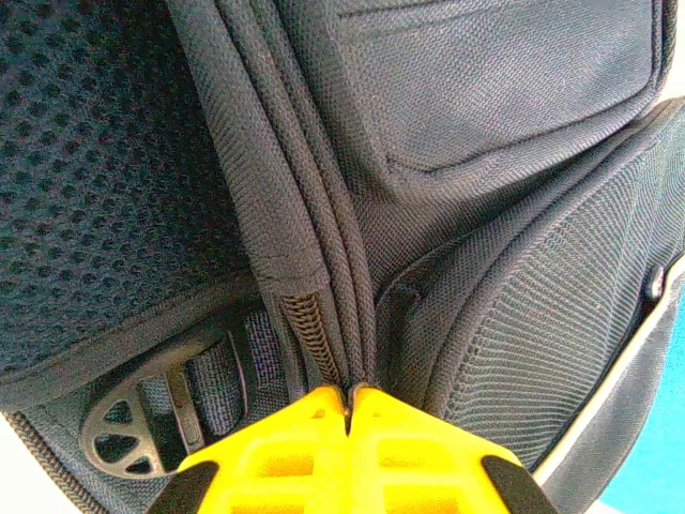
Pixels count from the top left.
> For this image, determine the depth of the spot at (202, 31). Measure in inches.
I'd say 2.8 inches.
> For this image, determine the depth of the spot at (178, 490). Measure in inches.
I'd say 2.2 inches.
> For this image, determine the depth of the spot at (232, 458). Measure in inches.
I'd say 2.5 inches.
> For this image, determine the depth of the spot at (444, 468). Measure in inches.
I'd say 2.6 inches.
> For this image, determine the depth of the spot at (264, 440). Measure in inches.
I'd say 2.8 inches.
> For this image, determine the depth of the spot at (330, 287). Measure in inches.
I'd say 3.4 inches.
